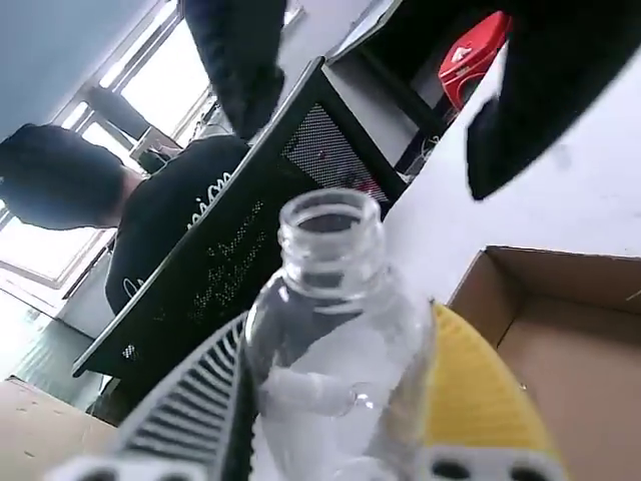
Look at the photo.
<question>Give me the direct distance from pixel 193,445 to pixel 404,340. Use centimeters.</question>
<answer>It's about 5.7 cm.</answer>
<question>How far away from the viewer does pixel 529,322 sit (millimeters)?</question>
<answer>Maybe 278 mm.</answer>
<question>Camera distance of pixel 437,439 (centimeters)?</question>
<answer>Approximately 10.4 cm.</answer>
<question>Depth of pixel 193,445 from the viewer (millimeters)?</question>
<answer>The depth is 104 mm.</answer>
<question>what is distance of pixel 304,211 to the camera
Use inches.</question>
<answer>About 4.8 in.</answer>
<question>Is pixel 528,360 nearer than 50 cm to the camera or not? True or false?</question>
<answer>True.</answer>
